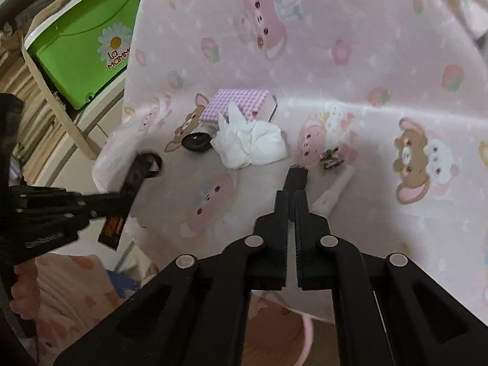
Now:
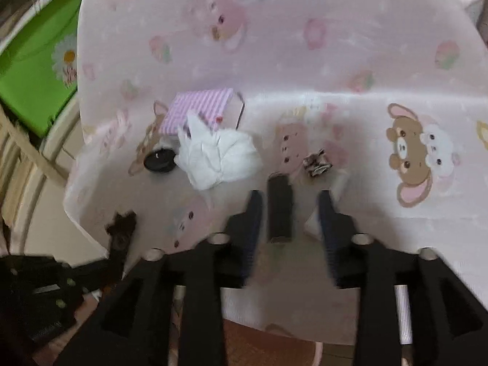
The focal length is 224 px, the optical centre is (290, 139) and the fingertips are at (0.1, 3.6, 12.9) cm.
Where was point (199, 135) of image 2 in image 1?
[236, 123]
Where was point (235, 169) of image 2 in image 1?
[263, 154]
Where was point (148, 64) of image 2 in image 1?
[197, 60]
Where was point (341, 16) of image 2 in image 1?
[363, 39]
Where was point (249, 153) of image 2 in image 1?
[276, 142]
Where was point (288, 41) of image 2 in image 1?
[319, 56]
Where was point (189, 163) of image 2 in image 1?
[224, 144]
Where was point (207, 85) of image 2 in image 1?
[247, 85]
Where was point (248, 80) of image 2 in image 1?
[282, 85]
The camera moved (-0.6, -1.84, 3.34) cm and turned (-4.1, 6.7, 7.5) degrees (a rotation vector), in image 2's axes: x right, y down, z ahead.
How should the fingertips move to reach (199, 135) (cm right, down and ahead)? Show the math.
Match in image 1: (236, 123)
Lens distortion: small
With the camera's turn undone = (236, 123) rotated by (4.1, -6.7, -7.5) degrees = (204, 115)
Shift in y = 115 − 135 = -20 px
Pixels from centre = 115 − 139 = -24 px
Depth = (focal length × move down − pixels from centre × move ahead) ÷ shift = (224 × (-1.84) − (-24) × 3.34) ÷ (-20) = (-412.16 − (-80.16)) ÷ (-20) = -332 ÷ (-20) = 16.6 cm
Right of the camera ≈ -7.2 cm
Down from the camera ≈ -0.3 cm
From the fingertips = (right, down, depth) − fingertips = (-7.2, -0.3, 16.6) − (0.1, 3.6, 12.9) = (-7.3, -3.9, 3.7) cm
Is that point where the fingertips would close? no
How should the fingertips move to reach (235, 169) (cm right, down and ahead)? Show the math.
Match in image 1: (263, 154)
Lens distortion: small
With the camera's turn undone = (263, 154) rotated by (4.1, -6.7, -7.5) degrees = (237, 143)
Shift in y = 143 − 169 = -26 px
Pixels from centre = 143 − 139 = 4 px
Depth = (focal length × move down − pixels from centre × move ahead) ÷ shift = (224 × (-1.84) − 4 × 3.34) ÷ (-26) = (-412.16 − 13.36) ÷ (-26) = -425.52 ÷ (-26) = 16.4 cm
Right of the camera ≈ -4.1 cm
Down from the camera ≈ 2.3 cm
From the fingertips = (right, down, depth) − fingertips = (-4.1, 2.3, 16.4) − (0.1, 3.6, 12.9) = (-4.2, -1.3, 3.5) cm
Is that point where the fingertips would close? no
